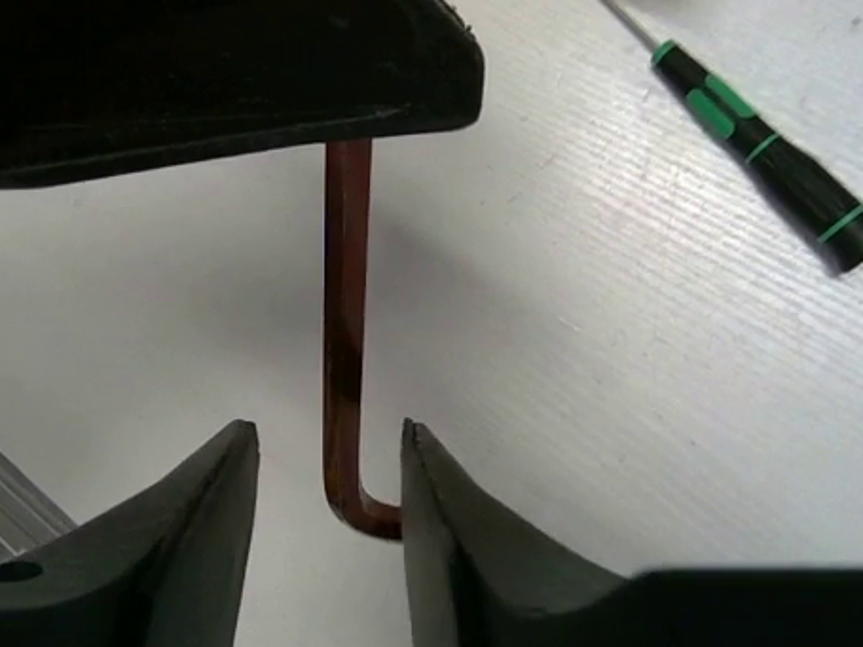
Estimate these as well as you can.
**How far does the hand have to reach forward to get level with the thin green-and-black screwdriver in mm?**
111

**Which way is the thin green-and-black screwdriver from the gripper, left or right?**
right

